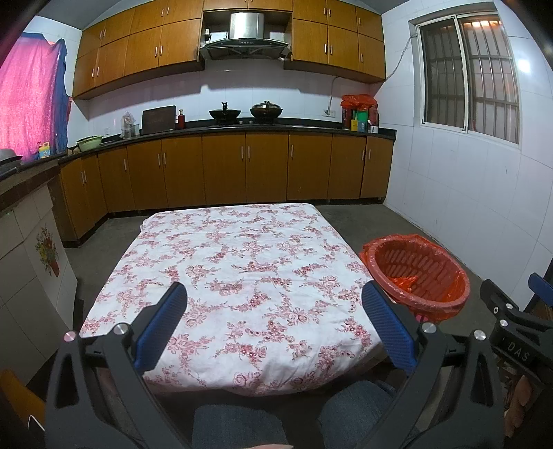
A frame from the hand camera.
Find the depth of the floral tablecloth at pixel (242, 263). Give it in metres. 0.425 m from the camera.
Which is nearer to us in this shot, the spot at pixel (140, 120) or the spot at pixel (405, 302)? The spot at pixel (405, 302) is closer.
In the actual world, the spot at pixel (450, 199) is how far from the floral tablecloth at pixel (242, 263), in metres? I'd say 1.728 m.
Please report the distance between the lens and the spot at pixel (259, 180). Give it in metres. I'd say 1.867 m.
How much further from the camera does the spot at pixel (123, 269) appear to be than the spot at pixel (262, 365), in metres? My estimate is 0.147 m.
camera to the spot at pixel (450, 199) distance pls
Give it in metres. It's roughly 1.272 m from the lens.
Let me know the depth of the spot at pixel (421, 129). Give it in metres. It's roughly 1.462 m from the lens.
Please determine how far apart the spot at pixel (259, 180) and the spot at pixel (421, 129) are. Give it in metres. About 1.614 m apart.
